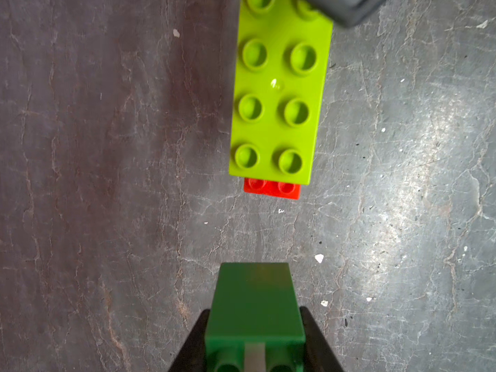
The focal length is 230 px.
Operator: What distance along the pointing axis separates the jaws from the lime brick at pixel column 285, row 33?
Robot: In the gripper's forward direction, the gap from the tips to the lime brick at pixel column 285, row 33 measures 2.8 cm.
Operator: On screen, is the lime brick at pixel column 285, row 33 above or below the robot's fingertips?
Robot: The lime brick at pixel column 285, row 33 appears above the robot's fingertips in the picture.
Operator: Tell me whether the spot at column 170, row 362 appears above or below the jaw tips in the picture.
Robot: In the picture, the spot at column 170, row 362 is below the jaw tips.
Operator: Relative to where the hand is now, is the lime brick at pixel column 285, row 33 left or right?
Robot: From the hand's current position, the lime brick at pixel column 285, row 33 is to the right.
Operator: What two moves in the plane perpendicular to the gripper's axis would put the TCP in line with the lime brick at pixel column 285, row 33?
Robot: Aligning the claw with the lime brick at pixel column 285, row 33 in the end effector's frame takes 1.0 cm right and 9.6 cm up.
